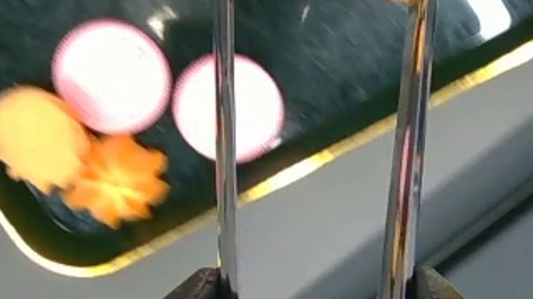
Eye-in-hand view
When packing items in order from the camera's right side to its left side, would the gripper be packed after the round orange cookie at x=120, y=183?
Answer: no
After a quarter turn to the left, which edge would the round orange cookie be closer to, the top or bottom?
Answer: bottom
